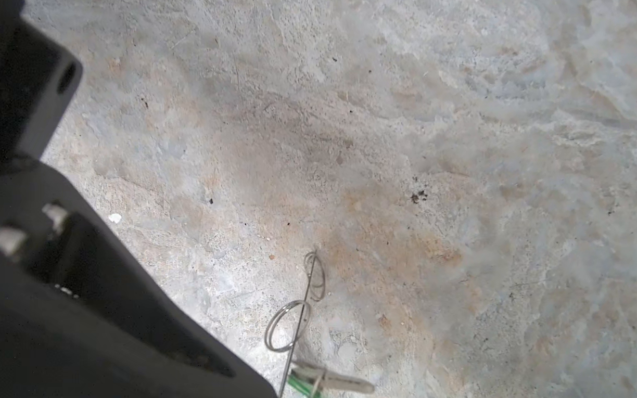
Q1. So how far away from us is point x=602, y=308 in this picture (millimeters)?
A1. ~242 mm

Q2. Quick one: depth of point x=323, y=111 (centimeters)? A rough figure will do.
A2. ~27 cm

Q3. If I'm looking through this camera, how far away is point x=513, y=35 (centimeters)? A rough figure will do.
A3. ~29 cm

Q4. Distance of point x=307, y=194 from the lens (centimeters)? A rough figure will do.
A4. ~26 cm

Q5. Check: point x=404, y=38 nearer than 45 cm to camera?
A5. Yes

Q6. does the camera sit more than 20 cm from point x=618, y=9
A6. Yes

